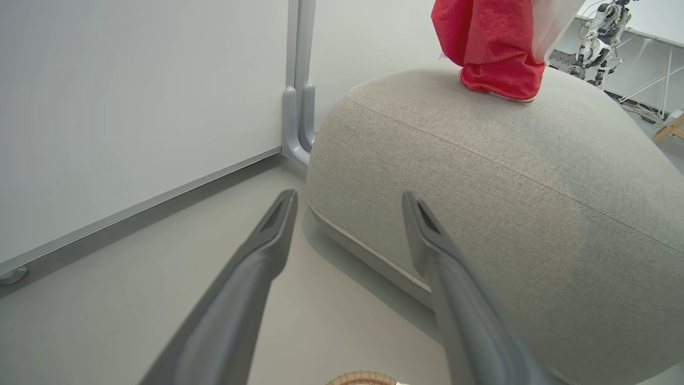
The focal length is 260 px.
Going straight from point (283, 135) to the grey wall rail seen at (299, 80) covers 14.7cm.
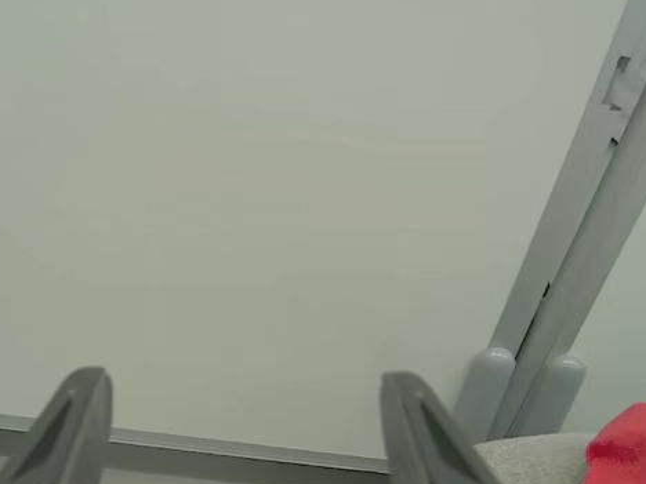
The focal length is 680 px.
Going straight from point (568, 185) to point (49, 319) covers 47.6cm.
